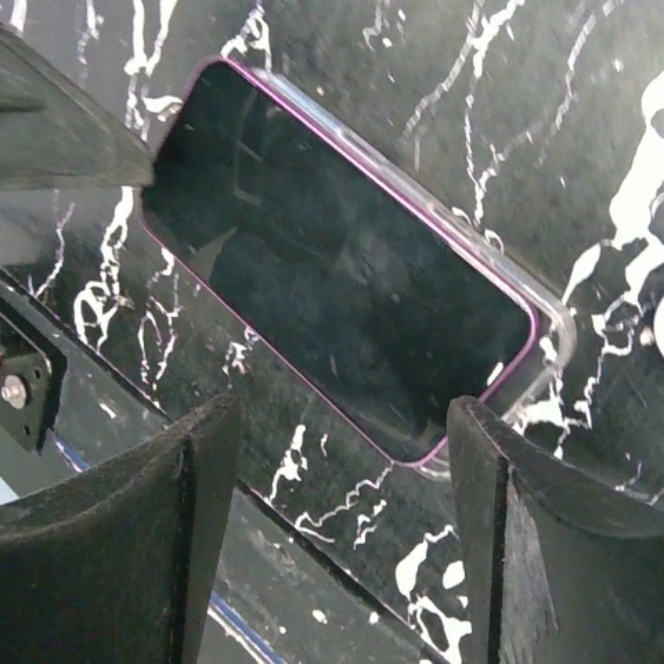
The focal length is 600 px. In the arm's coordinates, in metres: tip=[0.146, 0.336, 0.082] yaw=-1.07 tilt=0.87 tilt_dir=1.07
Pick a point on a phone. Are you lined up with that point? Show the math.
Phone: at (339, 291)
Where the gripper would land, going straight down: (427, 371)
Offset right in the picture ≈ -0.031 m
Offset up in the picture ≈ 0.024 m
Picture right, in the arm's axes = (cos(yaw), sin(yaw)) = (cos(-1.07), sin(-1.07)) = (0.480, -0.877)
Picture up, in the arm's axes = (-sin(yaw), cos(yaw)) = (0.877, 0.480)
Move = offset right * picture right + offset up * picture up = -0.031 * (0.480, -0.877) + 0.024 * (0.877, 0.480) = (0.006, 0.039) m
New position = tip + move = (0.146, 0.336) + (0.006, 0.039) = (0.152, 0.375) m
Length of the move = sqrt(0.006^2 + 0.039^2) = 0.039 m
Lined up (within 0.02 m)? 0.039 >= 0.02, so no
